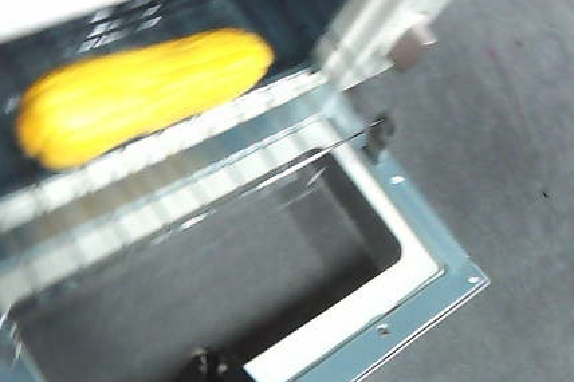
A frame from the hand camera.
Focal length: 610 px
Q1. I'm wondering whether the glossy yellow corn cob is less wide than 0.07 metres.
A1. yes

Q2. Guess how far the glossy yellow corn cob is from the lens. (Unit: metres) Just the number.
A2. 0.260

